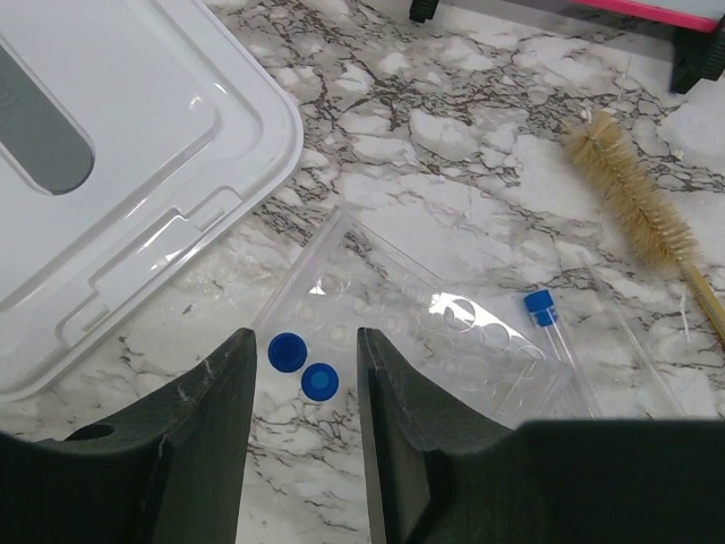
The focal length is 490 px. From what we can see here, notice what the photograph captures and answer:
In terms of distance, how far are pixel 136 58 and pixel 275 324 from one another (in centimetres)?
15.2

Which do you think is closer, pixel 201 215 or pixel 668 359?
pixel 201 215

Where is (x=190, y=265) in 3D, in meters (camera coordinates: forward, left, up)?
(0.247, 0.088, 0.003)

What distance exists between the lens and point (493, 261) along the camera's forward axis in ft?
0.868

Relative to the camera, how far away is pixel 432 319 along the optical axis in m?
0.257

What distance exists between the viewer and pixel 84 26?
0.240 metres

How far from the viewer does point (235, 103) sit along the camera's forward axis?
0.805 feet

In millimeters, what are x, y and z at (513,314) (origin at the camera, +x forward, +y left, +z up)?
(262, -79, -22)

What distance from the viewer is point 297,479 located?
0.791 feet

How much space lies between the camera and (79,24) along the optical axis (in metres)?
0.240

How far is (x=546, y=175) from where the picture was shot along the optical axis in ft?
0.896

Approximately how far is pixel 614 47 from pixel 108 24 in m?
0.276

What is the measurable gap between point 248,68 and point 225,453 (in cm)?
20.6

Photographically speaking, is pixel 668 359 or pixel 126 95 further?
pixel 668 359

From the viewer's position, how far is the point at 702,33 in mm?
266

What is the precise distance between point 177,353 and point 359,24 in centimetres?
20.2

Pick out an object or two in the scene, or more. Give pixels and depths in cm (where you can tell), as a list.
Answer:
- clear rack (392, 312)
- lid (18, 170): 22.9 cm

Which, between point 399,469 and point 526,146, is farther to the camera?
point 526,146
